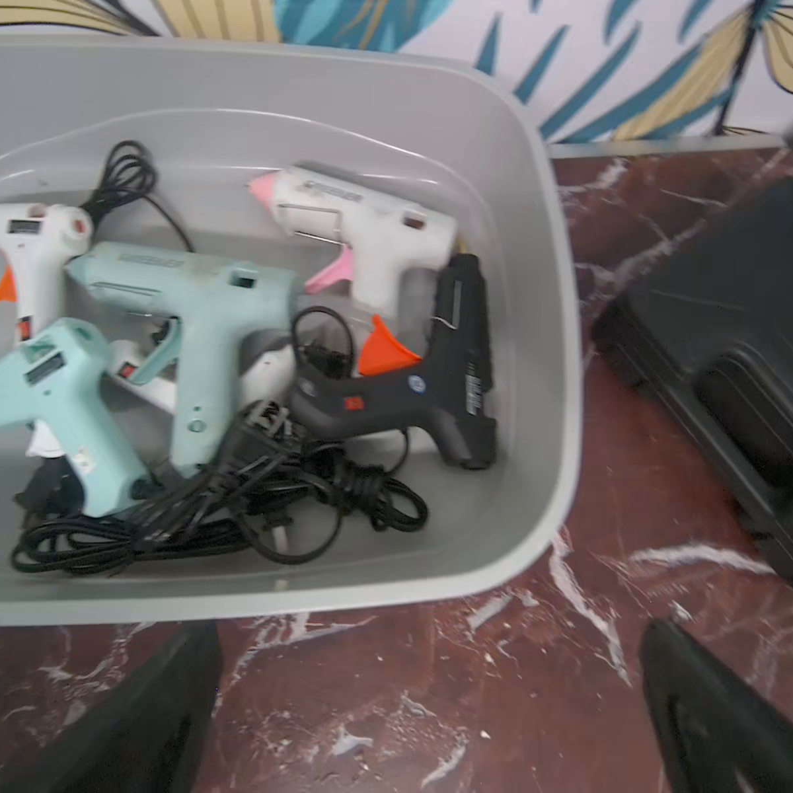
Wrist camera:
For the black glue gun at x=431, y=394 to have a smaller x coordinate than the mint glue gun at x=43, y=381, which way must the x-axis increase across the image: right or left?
left
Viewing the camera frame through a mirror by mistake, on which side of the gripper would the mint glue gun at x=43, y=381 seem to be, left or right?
right
